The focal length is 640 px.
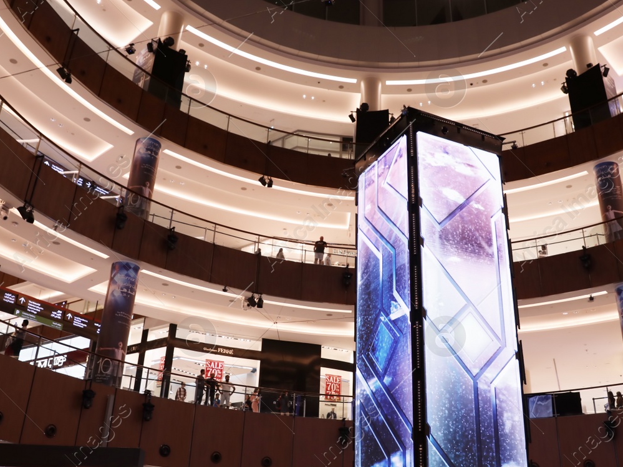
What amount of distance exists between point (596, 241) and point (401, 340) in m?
17.5

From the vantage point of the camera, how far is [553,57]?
24.8 metres

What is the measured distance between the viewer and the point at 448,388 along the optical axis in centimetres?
362

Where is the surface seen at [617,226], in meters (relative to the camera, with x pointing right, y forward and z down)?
(9.19, 19.04, -0.21)

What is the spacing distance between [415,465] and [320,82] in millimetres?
24701

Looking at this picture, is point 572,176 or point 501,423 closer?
point 501,423

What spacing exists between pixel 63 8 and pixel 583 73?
1756 centimetres

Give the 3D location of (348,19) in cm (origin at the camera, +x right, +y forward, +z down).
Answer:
(167, 2864, -972)

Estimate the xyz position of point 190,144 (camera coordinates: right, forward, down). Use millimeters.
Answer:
(-4019, 21226, -2970)

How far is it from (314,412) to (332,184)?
8752mm

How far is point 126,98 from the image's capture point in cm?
1982

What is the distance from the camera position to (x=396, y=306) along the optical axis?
12.7 ft

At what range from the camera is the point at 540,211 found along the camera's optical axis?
26139 millimetres

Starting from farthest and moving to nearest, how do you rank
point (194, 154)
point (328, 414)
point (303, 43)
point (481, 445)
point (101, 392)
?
point (303, 43) → point (194, 154) → point (328, 414) → point (101, 392) → point (481, 445)

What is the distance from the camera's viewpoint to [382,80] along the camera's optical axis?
26.8 m

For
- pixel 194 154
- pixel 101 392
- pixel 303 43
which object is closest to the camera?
pixel 101 392

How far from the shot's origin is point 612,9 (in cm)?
2261

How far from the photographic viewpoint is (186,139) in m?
21.2

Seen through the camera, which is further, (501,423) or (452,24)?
(452,24)

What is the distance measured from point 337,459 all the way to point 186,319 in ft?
28.1

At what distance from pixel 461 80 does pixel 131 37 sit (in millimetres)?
13478

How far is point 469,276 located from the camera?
12.9ft

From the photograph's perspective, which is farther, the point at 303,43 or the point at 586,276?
the point at 303,43
